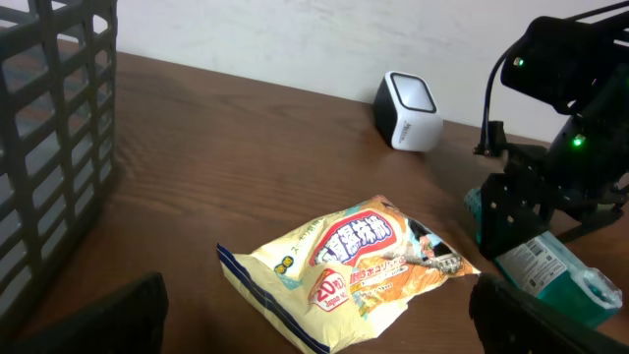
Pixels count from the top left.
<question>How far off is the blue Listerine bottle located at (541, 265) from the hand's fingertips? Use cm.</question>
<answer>31.1 cm</answer>
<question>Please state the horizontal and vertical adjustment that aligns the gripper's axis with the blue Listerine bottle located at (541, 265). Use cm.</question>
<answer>right 22.0 cm, then down 14.1 cm</answer>
